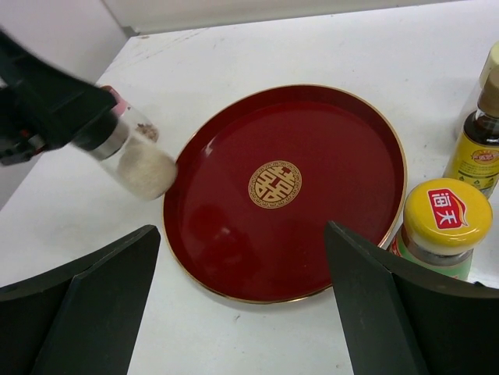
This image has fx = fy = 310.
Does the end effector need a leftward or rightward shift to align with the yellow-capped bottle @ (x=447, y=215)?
right

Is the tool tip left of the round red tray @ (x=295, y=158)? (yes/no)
yes

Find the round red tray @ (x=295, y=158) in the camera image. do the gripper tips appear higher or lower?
lower

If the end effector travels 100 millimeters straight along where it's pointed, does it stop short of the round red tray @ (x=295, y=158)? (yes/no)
yes

